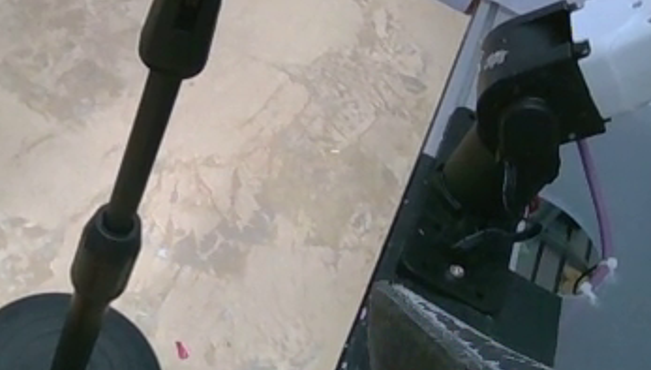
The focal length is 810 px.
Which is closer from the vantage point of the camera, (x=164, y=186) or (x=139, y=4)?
(x=164, y=186)

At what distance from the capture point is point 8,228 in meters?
0.455

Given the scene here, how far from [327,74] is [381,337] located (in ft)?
1.796

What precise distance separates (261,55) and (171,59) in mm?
433

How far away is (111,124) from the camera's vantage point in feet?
1.778

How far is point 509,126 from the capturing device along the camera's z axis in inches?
20.45

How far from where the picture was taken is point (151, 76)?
0.247 meters

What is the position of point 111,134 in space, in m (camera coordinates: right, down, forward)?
(-0.147, -0.035, 0.537)

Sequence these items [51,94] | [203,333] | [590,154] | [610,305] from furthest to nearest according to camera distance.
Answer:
[590,154] → [610,305] → [51,94] → [203,333]

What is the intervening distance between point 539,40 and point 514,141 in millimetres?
65

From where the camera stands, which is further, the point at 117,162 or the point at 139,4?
the point at 139,4

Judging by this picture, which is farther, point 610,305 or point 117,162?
point 610,305

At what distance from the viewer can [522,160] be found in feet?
1.753

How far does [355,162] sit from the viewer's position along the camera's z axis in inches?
24.34

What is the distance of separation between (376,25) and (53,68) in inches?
12.51

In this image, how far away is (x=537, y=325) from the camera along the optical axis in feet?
1.851

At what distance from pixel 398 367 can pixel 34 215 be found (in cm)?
38.5

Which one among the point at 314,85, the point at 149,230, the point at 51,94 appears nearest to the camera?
the point at 149,230

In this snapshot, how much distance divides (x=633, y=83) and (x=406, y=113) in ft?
0.676

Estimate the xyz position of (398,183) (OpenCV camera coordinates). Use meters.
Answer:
(0.051, -0.002, 0.620)

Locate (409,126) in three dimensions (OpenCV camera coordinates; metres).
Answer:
(0.064, -0.047, 0.673)

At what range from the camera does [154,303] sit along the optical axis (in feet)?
1.521

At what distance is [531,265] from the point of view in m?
0.604
